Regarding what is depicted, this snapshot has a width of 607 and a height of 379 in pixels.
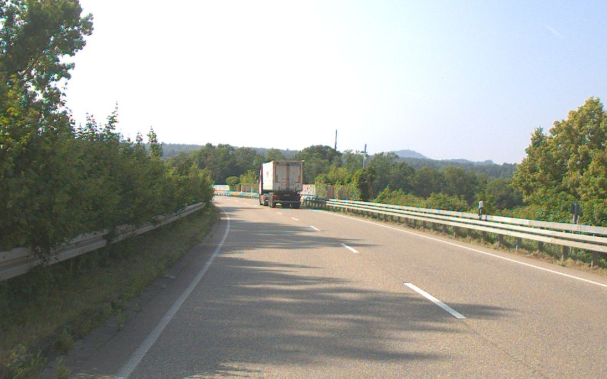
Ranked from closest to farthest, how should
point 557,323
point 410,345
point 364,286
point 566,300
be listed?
point 410,345 < point 557,323 < point 566,300 < point 364,286

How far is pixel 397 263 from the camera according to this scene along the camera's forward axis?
1980 centimetres

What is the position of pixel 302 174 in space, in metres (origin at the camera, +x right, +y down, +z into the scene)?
(-0.02, -1.16, 72.90)

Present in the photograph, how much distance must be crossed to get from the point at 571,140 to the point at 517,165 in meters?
3.99

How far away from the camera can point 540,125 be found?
6146 cm

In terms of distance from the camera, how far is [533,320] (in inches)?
436

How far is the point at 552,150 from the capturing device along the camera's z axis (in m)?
62.0

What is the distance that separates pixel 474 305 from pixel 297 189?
60633mm

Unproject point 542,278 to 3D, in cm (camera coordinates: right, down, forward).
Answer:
(453, 160, 1690)

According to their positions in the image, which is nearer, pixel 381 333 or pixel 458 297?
pixel 381 333

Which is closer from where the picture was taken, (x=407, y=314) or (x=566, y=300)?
(x=407, y=314)

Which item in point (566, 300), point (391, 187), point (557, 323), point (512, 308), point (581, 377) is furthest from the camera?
point (391, 187)

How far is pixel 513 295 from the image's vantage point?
45.2ft

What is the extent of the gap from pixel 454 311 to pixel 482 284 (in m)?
3.92

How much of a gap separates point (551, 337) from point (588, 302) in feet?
12.3

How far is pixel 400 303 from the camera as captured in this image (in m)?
12.5

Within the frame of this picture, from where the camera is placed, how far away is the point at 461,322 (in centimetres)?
1075

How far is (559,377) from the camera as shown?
750 centimetres

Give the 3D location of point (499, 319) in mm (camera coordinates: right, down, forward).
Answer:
(2431, 1536, 11078)

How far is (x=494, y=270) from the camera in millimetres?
18229

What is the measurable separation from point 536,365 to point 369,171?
68757mm

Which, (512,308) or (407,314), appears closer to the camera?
(407,314)

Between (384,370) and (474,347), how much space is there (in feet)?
5.49
